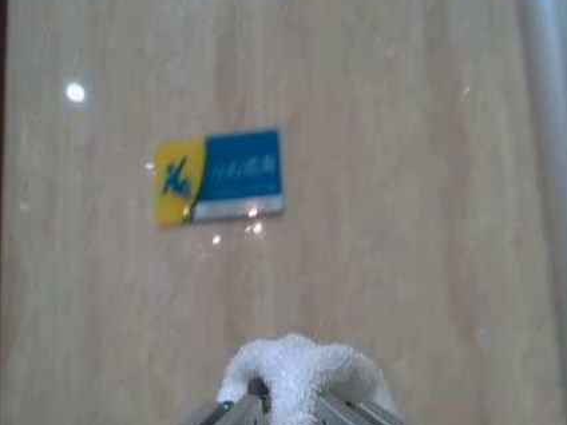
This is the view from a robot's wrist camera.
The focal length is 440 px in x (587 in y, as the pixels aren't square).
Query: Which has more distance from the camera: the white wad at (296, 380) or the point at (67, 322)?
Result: The point at (67, 322), I'd say.
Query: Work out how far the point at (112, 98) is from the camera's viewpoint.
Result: Its depth is about 44cm.
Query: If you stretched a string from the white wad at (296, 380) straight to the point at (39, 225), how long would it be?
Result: Just about 35cm.
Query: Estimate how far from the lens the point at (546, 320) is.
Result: Depth: 38cm.
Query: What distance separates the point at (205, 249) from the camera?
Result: About 40cm from the camera.
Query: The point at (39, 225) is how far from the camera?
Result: Close to 42cm.
